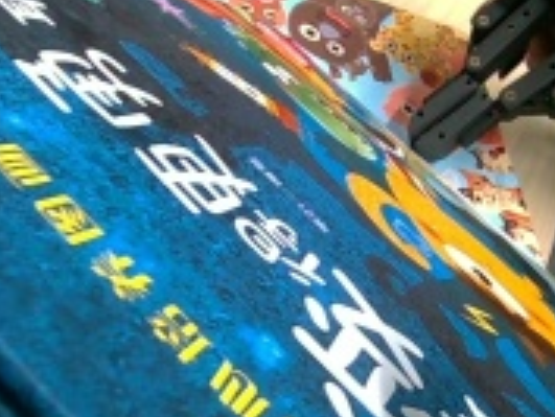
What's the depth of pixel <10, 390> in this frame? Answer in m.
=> 0.057 m
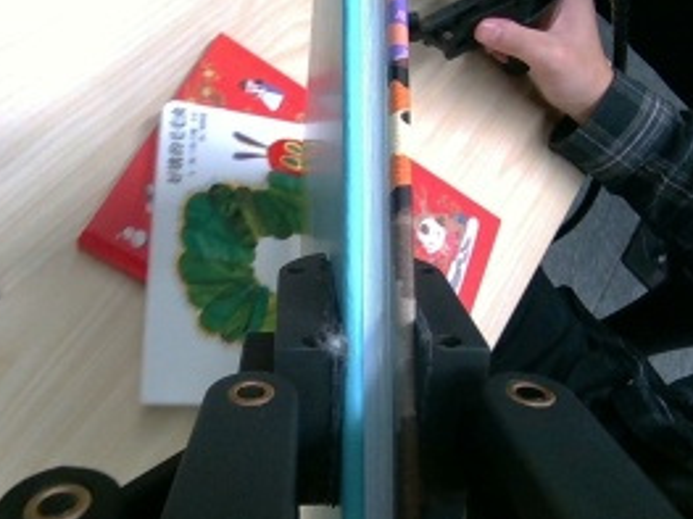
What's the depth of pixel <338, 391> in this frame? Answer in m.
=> 0.080 m
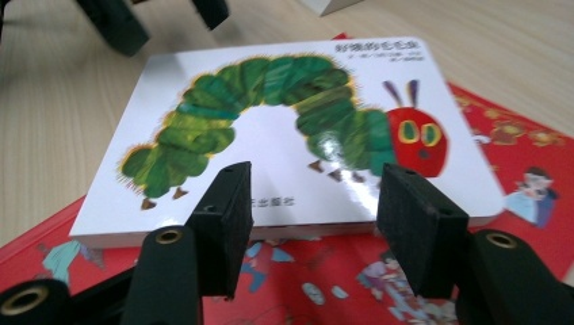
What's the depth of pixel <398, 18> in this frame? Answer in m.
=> 0.237 m
